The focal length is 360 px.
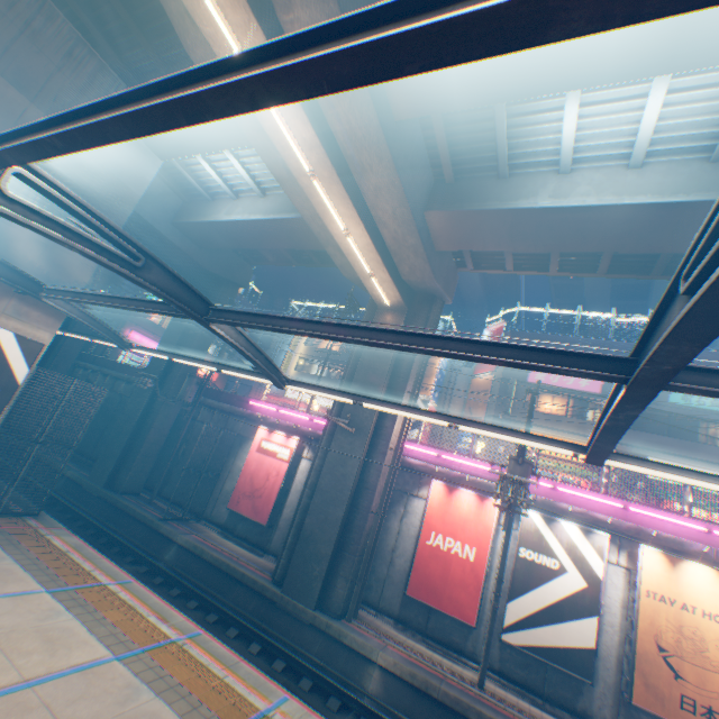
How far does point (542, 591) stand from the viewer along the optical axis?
12.3m

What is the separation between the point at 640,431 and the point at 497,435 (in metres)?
21.6

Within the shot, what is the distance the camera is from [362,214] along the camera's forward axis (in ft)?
38.5

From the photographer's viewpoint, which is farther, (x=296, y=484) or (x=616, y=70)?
(x=296, y=484)

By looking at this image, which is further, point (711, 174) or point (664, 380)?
point (711, 174)

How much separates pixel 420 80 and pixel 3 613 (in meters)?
14.9

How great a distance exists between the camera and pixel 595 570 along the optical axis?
11961mm

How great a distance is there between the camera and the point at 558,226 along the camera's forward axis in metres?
11.3

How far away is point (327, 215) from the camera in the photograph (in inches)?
473

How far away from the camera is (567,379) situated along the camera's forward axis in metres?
25.2

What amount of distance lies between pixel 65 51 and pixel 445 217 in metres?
13.3

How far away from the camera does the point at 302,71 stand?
6.42 ft

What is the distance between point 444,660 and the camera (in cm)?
1244

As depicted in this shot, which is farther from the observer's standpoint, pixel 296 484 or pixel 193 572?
pixel 296 484

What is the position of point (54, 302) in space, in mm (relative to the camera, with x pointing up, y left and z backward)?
(1719, 9240, -10891)

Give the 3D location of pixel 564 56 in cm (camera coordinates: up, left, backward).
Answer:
(616, -417, -731)

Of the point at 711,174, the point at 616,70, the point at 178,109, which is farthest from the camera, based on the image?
the point at 711,174

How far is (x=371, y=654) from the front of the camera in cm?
1163

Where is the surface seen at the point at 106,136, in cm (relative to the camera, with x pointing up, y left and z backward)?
(185, 211, -299)

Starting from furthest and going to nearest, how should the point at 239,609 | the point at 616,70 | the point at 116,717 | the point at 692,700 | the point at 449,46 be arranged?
the point at 239,609 > the point at 692,700 > the point at 616,70 > the point at 116,717 > the point at 449,46

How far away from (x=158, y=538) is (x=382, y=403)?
574 inches

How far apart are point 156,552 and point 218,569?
325cm

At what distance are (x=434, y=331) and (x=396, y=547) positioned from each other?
9.62m
